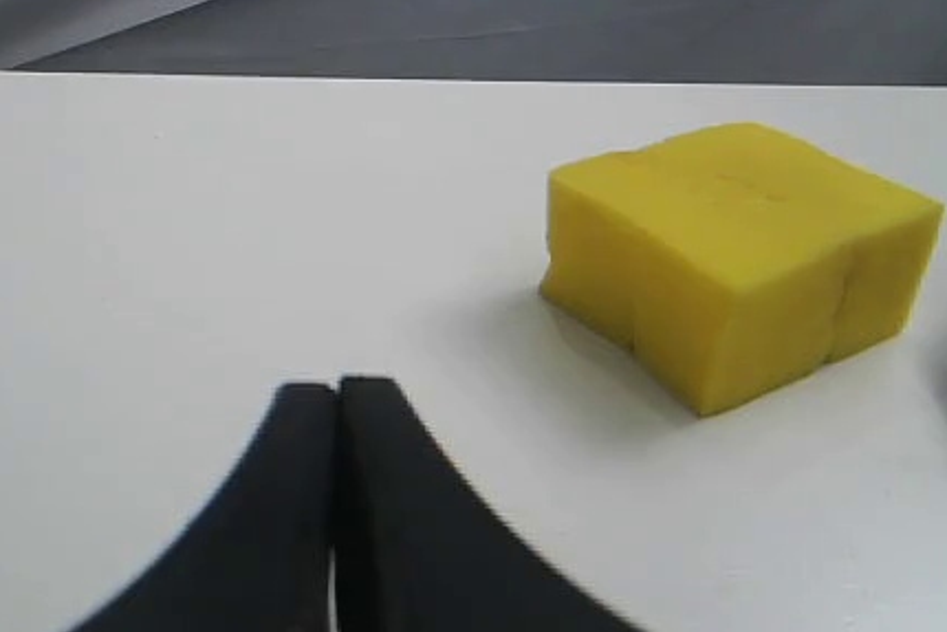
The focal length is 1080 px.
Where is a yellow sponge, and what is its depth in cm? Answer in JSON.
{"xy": [741, 258], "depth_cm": 39.2}
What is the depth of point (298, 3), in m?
1.20
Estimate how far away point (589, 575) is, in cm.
34.3
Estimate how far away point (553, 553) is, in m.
0.35
